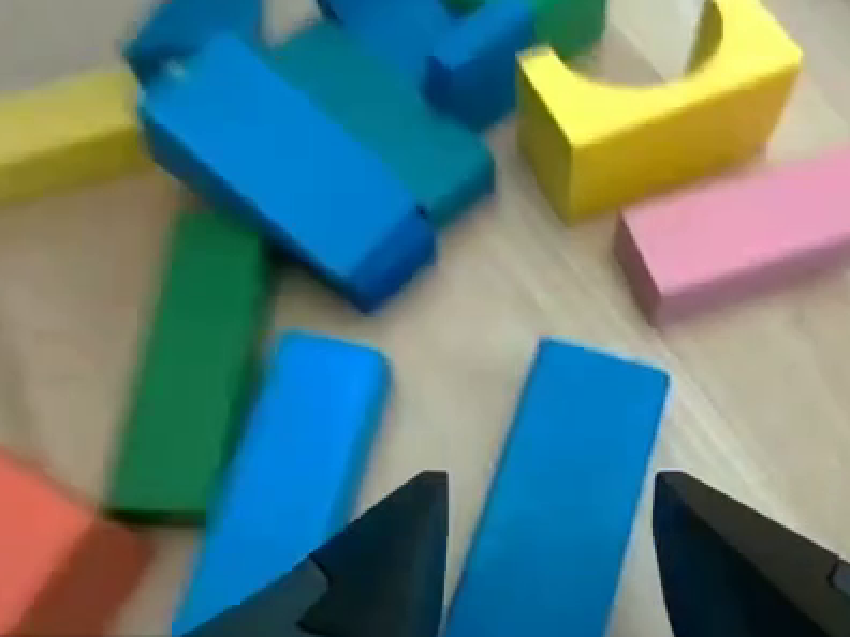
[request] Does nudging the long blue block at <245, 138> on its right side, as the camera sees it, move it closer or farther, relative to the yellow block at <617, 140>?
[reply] farther
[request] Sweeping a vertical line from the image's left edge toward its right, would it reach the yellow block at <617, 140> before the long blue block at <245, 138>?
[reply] no
